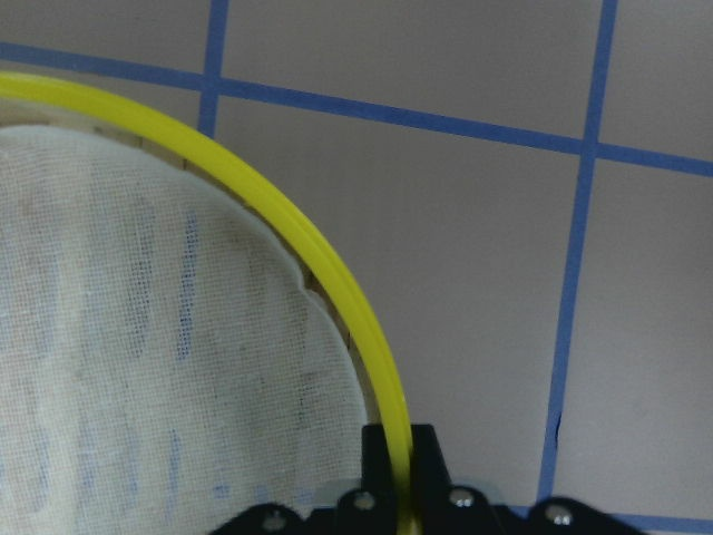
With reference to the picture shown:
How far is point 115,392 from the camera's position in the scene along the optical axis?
0.17m

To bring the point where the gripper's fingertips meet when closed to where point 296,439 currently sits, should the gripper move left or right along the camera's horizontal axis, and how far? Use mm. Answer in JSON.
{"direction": "left", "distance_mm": 32}

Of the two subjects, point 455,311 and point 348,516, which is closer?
point 348,516

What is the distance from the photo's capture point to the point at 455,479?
0.33m

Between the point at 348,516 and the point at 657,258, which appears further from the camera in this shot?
the point at 657,258

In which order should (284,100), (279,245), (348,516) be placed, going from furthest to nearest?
(284,100) → (279,245) → (348,516)

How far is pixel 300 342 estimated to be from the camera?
163 millimetres

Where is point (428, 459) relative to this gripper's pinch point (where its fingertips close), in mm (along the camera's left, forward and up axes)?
(-6, -26, 9)

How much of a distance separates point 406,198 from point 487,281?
7.2 cm

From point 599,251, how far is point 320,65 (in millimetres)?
209

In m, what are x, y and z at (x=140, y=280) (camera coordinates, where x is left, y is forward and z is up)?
(0.073, 0.169, -0.005)

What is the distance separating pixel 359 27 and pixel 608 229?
199 millimetres

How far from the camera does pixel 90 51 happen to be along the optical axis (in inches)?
11.43

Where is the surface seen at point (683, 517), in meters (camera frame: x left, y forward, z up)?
(-0.215, 0.343, -0.171)

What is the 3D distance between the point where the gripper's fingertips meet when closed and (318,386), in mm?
33

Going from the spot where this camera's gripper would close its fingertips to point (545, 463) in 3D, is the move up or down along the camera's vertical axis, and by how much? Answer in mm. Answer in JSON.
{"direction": "down", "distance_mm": 68}

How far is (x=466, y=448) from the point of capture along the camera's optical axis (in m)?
0.33

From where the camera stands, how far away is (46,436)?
17.3cm

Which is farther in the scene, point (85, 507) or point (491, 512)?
point (85, 507)

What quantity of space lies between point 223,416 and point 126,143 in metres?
0.09

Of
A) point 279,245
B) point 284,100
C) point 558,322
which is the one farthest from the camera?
point 558,322

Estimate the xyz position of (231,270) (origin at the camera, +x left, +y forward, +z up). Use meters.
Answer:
(0.042, 0.165, -0.002)

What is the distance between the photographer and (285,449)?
0.549ft

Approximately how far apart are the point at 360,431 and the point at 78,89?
0.381 ft

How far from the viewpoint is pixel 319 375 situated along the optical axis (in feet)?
0.53

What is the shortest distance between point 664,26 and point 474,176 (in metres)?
0.16

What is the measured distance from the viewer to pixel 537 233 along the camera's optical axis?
323mm
